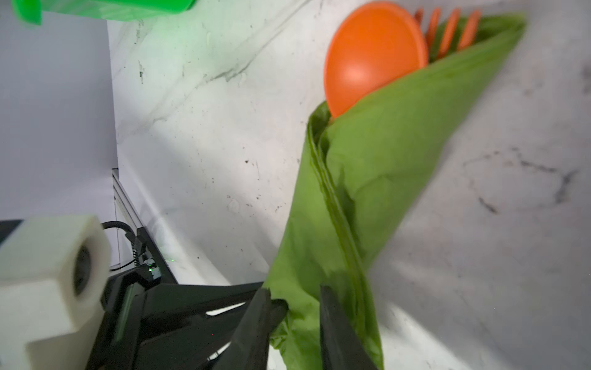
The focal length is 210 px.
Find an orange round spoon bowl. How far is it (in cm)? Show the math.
Pixel: (378, 47)
Opposite edges: (346, 18), (384, 85)
Apparent size = sqrt((384 - 346)^2 + (85 - 18)^2) = 77 px
Real size: about 2.5 cm
Depth = focal length * real size / apparent size = 210 * 2.5 / 77 = 6.8 cm
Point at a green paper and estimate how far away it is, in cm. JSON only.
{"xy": [370, 158], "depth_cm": 7.8}
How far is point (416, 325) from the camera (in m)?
0.094
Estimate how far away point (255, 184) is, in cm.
15.2
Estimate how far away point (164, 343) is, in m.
0.107
